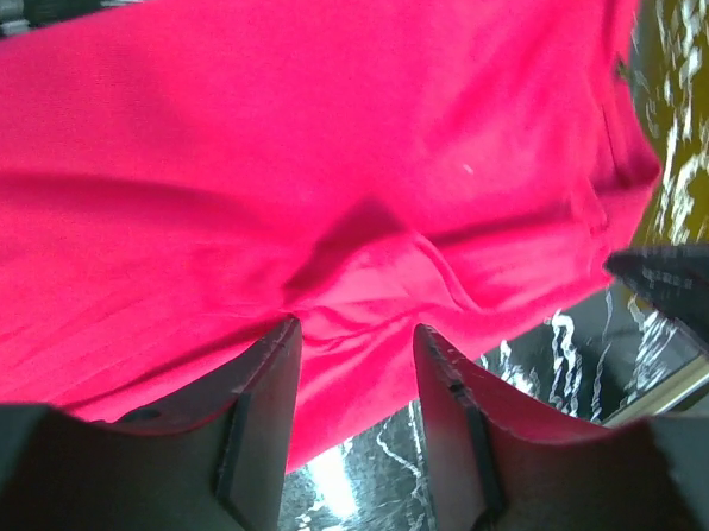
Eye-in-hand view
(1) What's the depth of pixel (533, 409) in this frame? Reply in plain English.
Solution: It's 8.0 cm away.
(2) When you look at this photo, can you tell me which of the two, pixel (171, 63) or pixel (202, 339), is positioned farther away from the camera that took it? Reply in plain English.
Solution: Pixel (202, 339) is the more distant one.
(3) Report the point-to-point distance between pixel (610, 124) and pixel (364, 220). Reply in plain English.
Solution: That's roughly 17.1 cm.
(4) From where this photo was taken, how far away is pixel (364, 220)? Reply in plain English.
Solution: Approximately 20.9 cm.
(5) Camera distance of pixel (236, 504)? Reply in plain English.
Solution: 7.8 cm or so.
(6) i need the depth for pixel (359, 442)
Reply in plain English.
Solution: Close to 27.4 cm.
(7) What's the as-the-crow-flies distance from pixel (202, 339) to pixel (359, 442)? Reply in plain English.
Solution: About 12.5 cm apart.
